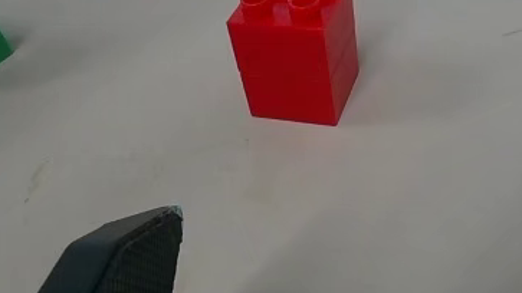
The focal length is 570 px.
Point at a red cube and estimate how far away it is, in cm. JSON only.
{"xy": [294, 40], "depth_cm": 15.9}
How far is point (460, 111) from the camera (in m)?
0.172
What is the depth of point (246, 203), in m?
0.159
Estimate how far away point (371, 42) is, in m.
0.204
